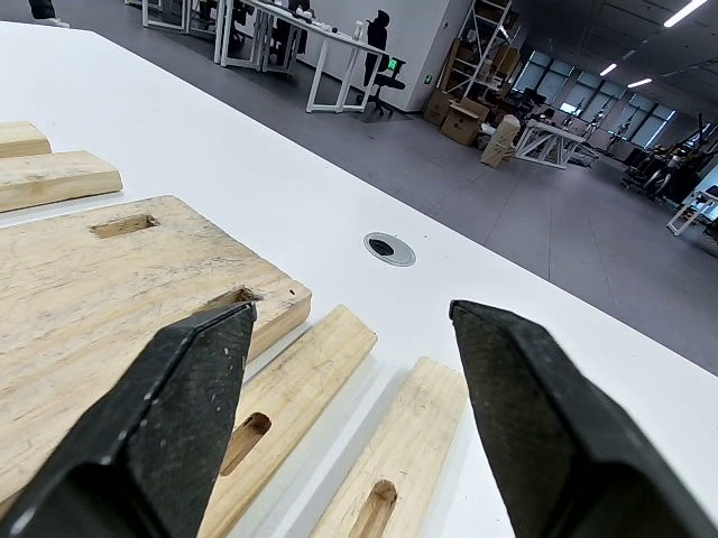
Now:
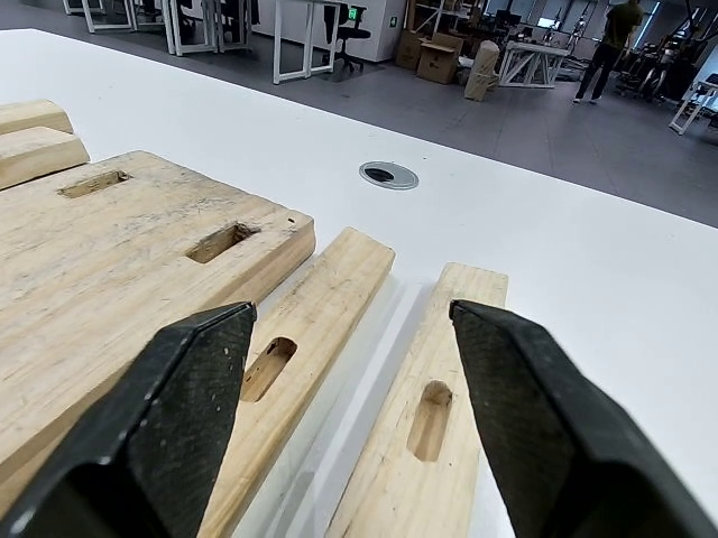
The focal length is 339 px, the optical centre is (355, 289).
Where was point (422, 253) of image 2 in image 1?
[403, 336]
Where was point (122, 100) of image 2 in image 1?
[163, 127]
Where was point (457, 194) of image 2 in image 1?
[447, 279]
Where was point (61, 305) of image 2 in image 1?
[74, 351]
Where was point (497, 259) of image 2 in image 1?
hidden
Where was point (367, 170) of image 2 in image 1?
[371, 241]
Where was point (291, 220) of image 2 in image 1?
[292, 291]
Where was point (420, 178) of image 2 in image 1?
[417, 257]
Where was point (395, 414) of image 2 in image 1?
[343, 508]
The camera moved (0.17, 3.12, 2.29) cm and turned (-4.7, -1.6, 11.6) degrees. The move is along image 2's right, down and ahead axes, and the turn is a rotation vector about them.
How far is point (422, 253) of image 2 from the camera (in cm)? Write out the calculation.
In image 1: (403, 336)
Lens distortion: small
With the camera's turn undone = (403, 336) rotated by (4.7, 1.6, -11.6) degrees = (418, 297)
Parallax in y = 297 - 253 = 44 px
Pixels from centre = 297 - 289 = 8 px
Depth = (focal length × move down - pixels from centre × move ahead) / parallax = (339 × 3.12 - 8 × 2.29) / 44 = (1057.68 - 18.32) / 44 = 1039.36 / 44 = 23.6 cm
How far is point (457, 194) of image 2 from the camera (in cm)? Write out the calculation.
In image 1: (447, 279)
Lens distortion: small
With the camera's turn undone = (447, 279) rotated by (4.7, 1.6, -11.6) degrees = (451, 231)
Parallax in y = 231 - 194 = 37 px
Pixels from centre = 231 - 289 = -58 px
Depth = (focal length × move down - pixels from centre × move ahead) / parallax = (339 × 3.12 - (-58) × 2.29) / 37 = (1057.68 - (-132.82)) / 37 = 1190.5 / 37 = 32.2 cm
